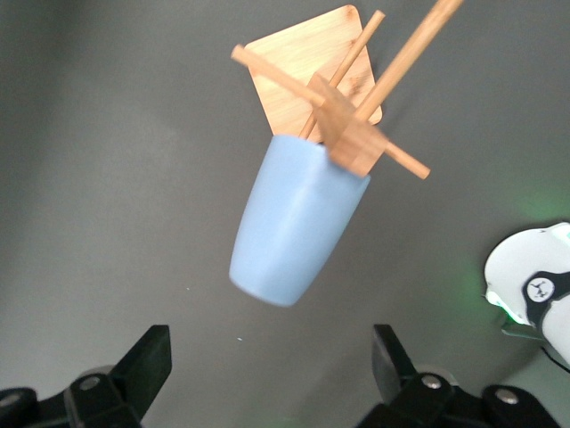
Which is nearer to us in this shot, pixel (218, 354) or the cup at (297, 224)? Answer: the cup at (297, 224)
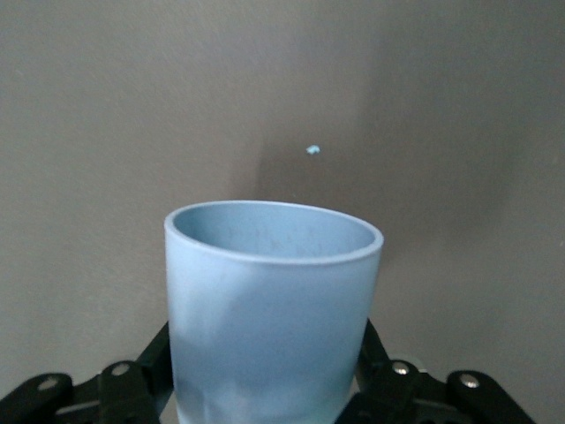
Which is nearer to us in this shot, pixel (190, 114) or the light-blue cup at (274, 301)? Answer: the light-blue cup at (274, 301)
